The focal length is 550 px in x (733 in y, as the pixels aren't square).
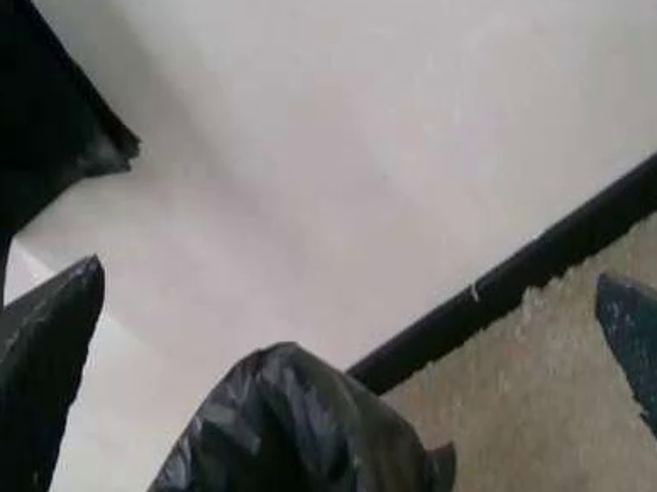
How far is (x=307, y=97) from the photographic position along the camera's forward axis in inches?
19.29

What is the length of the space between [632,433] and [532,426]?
89 millimetres

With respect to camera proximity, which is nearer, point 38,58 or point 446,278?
point 38,58

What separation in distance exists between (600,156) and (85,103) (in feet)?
1.508

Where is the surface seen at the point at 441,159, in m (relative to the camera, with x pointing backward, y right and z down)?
(-0.529, 0.104, -0.061)

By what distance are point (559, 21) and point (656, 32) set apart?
8.3 centimetres

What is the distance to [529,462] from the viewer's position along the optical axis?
1.796 feet

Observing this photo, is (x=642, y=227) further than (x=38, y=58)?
Yes

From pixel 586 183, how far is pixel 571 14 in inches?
5.50

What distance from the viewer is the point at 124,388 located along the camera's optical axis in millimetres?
665

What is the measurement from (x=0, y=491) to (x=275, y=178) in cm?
45.8

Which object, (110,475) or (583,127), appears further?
(110,475)

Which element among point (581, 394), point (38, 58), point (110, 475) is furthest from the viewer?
point (110, 475)

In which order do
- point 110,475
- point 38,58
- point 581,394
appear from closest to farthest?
point 38,58
point 581,394
point 110,475

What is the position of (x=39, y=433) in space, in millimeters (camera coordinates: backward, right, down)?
(-90, -50, 24)

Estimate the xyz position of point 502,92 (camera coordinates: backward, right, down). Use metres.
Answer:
(-0.497, 0.151, -0.102)

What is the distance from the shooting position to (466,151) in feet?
1.726

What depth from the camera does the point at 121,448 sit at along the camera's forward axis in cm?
72.7

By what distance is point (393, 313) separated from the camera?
62.7 cm

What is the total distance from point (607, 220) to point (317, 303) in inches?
11.83

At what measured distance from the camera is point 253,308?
24.09 inches

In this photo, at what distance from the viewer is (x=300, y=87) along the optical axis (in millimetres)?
486

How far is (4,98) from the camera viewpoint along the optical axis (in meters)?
0.404
